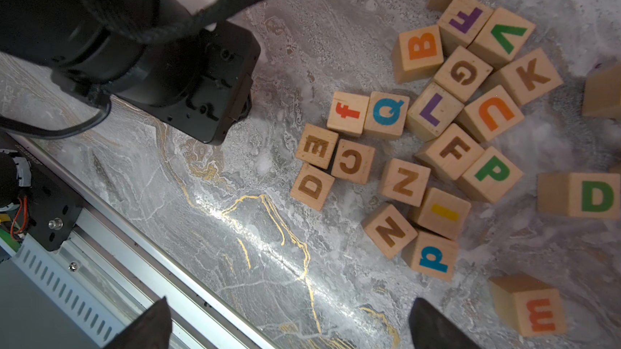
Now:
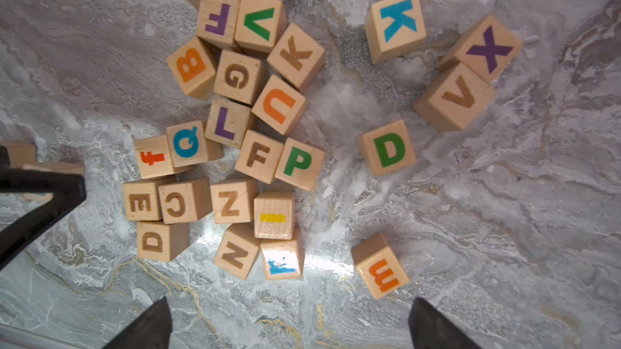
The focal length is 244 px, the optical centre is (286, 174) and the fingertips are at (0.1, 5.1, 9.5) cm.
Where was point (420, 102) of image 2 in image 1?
[620, 168]
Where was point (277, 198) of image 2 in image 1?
[456, 196]
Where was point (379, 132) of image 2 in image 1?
[591, 177]
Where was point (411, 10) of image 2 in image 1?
out of view
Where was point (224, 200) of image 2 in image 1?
[402, 177]
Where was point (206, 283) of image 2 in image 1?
[323, 248]
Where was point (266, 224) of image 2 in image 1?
[435, 215]
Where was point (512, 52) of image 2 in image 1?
out of view
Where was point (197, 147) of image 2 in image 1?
[396, 120]
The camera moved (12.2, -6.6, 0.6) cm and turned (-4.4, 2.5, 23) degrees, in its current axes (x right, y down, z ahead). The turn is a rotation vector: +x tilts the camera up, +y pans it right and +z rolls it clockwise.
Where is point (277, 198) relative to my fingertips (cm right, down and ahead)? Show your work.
Match in image 1: (456, 196)
Lens distortion: small
Without the rotation = (456, 196) rotated by (4.4, -2.5, -23) degrees = (433, 113)
Shift in x = 433 - 277 = 156 px
Pixels from centre = 433 - 286 = 147 px
Depth = (focal length * move right - pixels from centre * move ahead) / shift = (244 * 12.2 - 147 * 0.6) / 156 = (2976.8 - 88.2) / 156 = 2888.6 / 156 = 18.5 cm
Right of the camera = (x - centre x) * depth / focal length = (277 - 286) * 18.5 / 244 = -0.7 cm
Down from the camera = (y - centre y) * depth / focal length = (198 - 174) * 18.5 / 244 = 1.8 cm
From the fingertips = (right, down, depth) - fingertips = (-0.7, 1.8, 18.5) - (0.1, 5.1, 9.5) = (-0.8, -3.3, 9.0) cm
Would closing now pinch that exact spot? no
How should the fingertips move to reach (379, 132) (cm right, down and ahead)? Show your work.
Match in image 1: (591, 177)
Lens distortion: small
Without the rotation = (591, 177) rotated by (4.4, -2.5, -23) degrees = (545, 45)
Shift in x = 545 - 379 = 166 px
Pixels from centre = 545 - 286 = 259 px
Depth = (focal length * move right - pixels from centre * move ahead) / shift = (244 * 12.2 - 259 * 0.6) / 166 = (2976.8 - 155.4) / 166 = 2821.4 / 166 = 17.0 cm
Right of the camera ≈ 6.5 cm
Down from the camera ≈ -2.7 cm
From the fingertips = (right, down, depth) - fingertips = (6.5, -2.7, 17.0) - (0.1, 5.1, 9.5) = (6.4, -7.8, 7.5) cm
Would closing now pinch that exact spot? no
